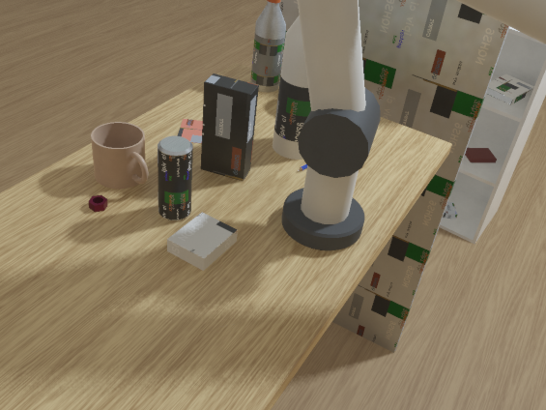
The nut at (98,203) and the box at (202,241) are 19 centimeters apart.
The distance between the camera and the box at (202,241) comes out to 92 centimeters.
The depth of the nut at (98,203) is 99 centimeters.
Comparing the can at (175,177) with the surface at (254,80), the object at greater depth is the surface at (254,80).
